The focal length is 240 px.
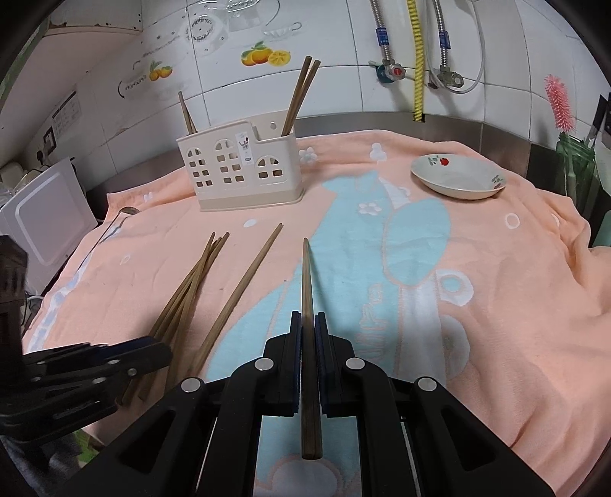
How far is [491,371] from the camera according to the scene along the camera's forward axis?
117 millimetres

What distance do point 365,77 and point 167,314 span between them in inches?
20.87

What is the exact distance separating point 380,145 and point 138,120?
22.78 inches

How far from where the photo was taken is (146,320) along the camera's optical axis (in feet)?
0.693

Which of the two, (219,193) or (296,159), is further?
(219,193)

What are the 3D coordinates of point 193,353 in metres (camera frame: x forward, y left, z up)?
(0.177, 0.097, -0.081)

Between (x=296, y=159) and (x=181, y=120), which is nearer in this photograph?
(x=296, y=159)

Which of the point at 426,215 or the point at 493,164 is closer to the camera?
the point at 426,215

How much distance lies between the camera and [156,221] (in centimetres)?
40.6

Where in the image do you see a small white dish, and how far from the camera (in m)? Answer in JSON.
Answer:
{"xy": [458, 178], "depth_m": 0.355}

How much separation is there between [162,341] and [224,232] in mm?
183

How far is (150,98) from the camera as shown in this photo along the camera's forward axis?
364 mm

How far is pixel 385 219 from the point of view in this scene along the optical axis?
0.293 meters

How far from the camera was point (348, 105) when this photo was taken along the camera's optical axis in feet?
1.339

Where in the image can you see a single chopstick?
[306, 275]

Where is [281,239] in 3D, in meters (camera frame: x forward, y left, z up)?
(0.290, 0.028, 0.025)

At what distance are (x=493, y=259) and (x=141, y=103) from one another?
2.393 feet

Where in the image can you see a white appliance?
(46, 207)

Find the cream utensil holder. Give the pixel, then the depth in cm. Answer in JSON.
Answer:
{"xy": [240, 172], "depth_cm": 33.4}

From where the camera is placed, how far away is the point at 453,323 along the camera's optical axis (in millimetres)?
158

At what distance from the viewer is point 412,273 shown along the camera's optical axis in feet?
0.692
